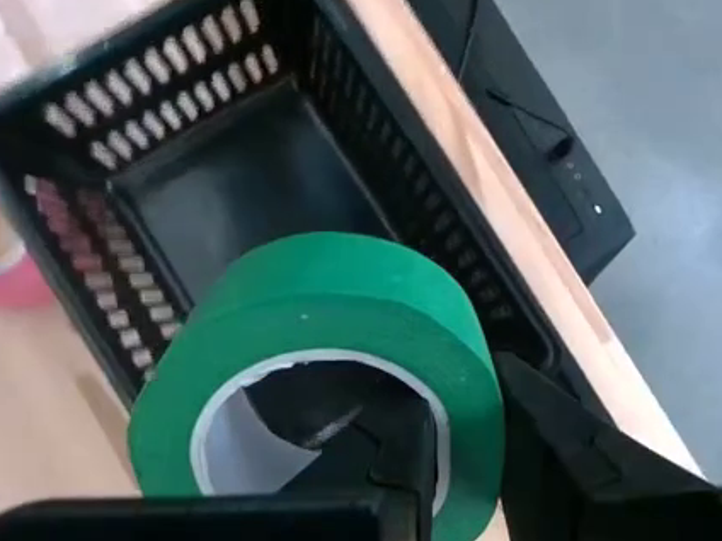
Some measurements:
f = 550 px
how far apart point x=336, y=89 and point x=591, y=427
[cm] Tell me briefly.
The 3D distance between point x=336, y=89 and point x=591, y=427 comes to 15.8 centimetres.
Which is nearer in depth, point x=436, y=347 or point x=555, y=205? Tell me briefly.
Measured from the camera, the closer of point x=436, y=347 and point x=555, y=205 is point x=436, y=347.
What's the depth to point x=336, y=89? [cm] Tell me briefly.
The depth of point x=336, y=89 is 19.7 centimetres.
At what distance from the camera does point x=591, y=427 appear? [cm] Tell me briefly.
Measured from the camera, point x=591, y=427 is 7.0 centimetres away.
